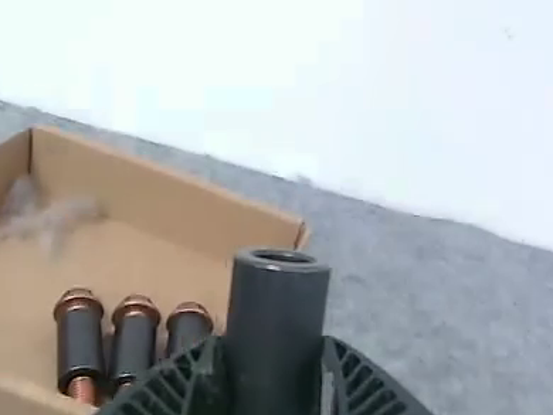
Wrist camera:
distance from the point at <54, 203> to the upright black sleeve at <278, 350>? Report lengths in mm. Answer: 326 mm
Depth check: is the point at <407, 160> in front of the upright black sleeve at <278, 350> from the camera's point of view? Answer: nope
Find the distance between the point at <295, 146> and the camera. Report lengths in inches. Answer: 20.4 in
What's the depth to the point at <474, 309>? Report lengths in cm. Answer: 44.2 cm
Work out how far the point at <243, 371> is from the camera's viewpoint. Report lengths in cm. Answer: 12.1 cm
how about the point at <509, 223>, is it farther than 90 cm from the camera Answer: nope
